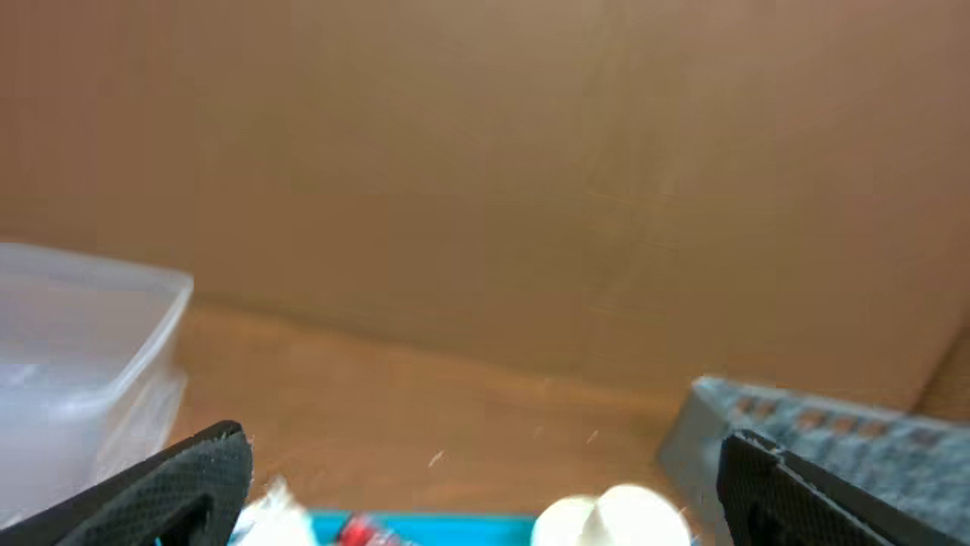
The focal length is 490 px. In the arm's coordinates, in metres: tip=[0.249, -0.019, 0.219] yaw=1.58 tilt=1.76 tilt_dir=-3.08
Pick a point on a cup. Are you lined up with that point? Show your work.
Cup: at (608, 520)
Going straight down, the gripper lands: below the picture
Error right in the picture ≈ 0.125 m
Error up in the picture ≈ 0.173 m
Picture right, in the arm's axes = (cos(yaw), sin(yaw)) = (cos(1.58), sin(1.58)) = (-0.009, 1.000)
Picture up, in the arm's axes = (-sin(yaw), cos(yaw)) = (-1.000, -0.009)
Move = error right × picture right + error up × picture up = 0.125 × (-0.009, 1.000) + 0.173 × (-1.000, -0.009) = (-0.174, 0.123) m
Goal = tip + move = (0.249, -0.019) + (-0.174, 0.123) = (0.075, 0.104) m
Length of the move = √((-0.174)² + 0.123²) = 0.213 m
Lined up (within 0.02 m)? 0.213 ≥ 0.02, so no
